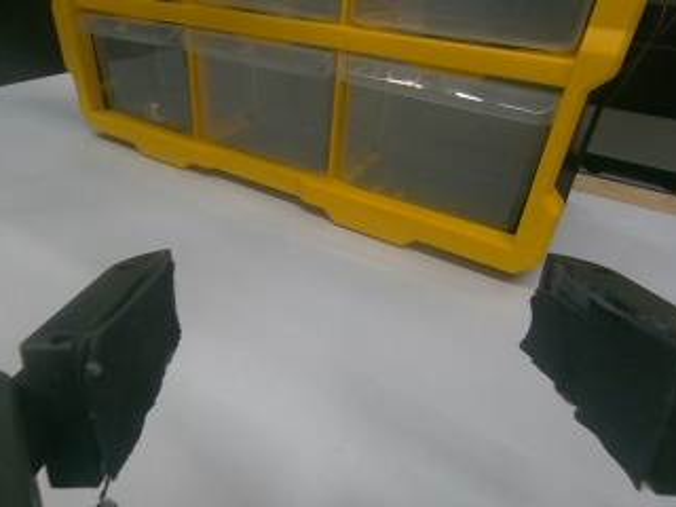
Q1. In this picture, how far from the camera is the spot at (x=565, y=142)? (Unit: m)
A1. 0.22 m.

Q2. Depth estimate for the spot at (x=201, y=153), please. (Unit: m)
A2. 0.35 m.

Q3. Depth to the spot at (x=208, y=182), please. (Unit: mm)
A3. 348 mm.

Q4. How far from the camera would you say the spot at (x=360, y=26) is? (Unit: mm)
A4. 252 mm.

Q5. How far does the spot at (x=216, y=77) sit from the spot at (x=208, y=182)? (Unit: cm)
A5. 8 cm.

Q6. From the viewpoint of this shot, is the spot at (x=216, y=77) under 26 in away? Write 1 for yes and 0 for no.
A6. 1

